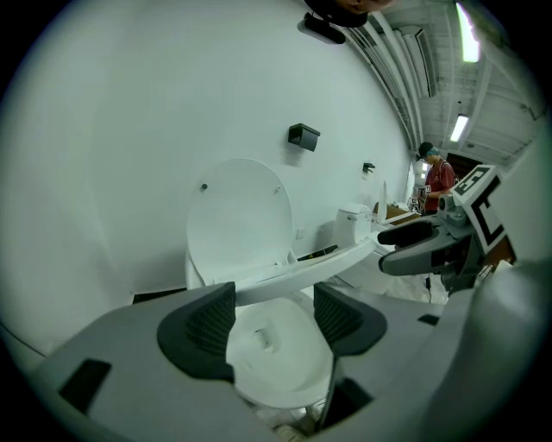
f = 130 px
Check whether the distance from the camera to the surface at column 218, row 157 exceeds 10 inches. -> Yes
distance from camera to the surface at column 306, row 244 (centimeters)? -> It's roughly 116.3 centimeters from the lens.
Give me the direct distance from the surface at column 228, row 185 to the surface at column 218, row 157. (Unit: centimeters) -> About 30.6 centimeters.
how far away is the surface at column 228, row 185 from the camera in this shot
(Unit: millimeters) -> It's about 372 millimeters away.
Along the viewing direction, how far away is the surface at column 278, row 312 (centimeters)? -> About 45.4 centimeters.
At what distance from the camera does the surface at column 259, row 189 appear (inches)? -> I'd say 16.9 inches.
